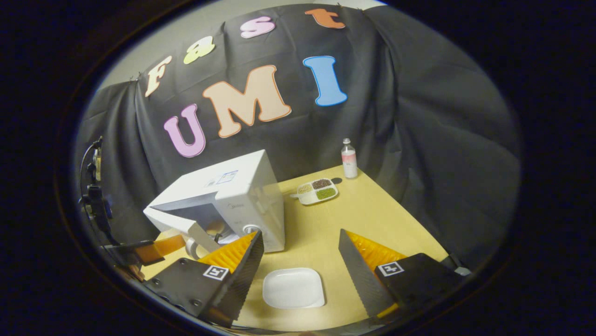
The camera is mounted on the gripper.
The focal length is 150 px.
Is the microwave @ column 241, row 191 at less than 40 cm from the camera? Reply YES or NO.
YES
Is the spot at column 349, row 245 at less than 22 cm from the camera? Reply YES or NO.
YES
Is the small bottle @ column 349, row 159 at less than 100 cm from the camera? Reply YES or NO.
YES
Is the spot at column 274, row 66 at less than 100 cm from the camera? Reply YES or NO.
YES
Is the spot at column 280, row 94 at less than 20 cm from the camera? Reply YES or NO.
NO
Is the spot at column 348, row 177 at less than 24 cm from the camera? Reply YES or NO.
NO
